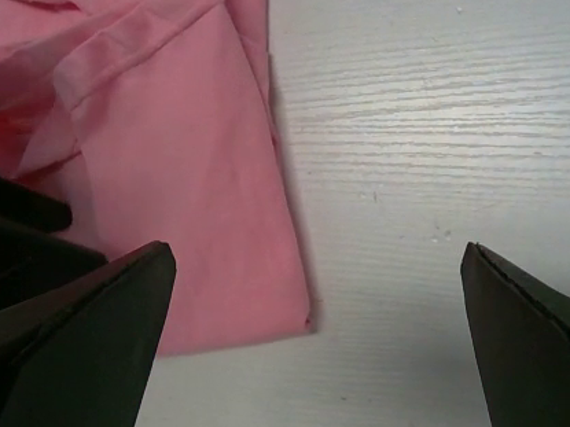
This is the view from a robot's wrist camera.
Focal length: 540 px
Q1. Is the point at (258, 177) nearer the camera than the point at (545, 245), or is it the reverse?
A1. The point at (545, 245).

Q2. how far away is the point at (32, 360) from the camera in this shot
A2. 8.8 cm.

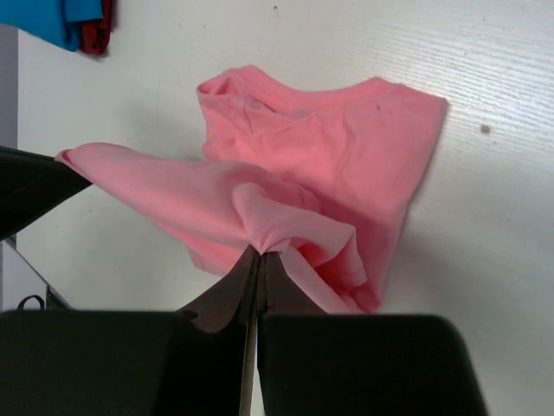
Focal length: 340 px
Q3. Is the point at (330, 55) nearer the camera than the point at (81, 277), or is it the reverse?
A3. The point at (330, 55).

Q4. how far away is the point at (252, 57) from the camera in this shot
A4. 32.5 cm.

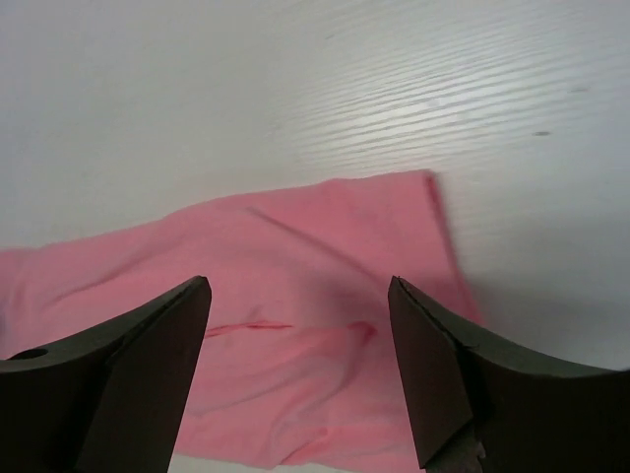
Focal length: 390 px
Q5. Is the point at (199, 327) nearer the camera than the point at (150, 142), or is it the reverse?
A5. The point at (199, 327).

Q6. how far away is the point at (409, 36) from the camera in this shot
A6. 18.8 cm.

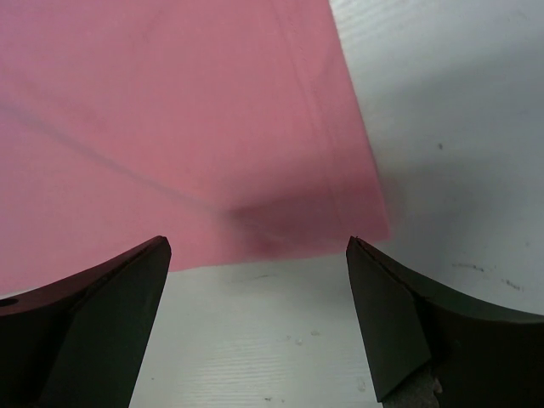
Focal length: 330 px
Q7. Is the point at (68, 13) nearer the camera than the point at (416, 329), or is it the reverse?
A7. The point at (416, 329).

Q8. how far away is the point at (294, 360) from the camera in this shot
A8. 23.5 cm.

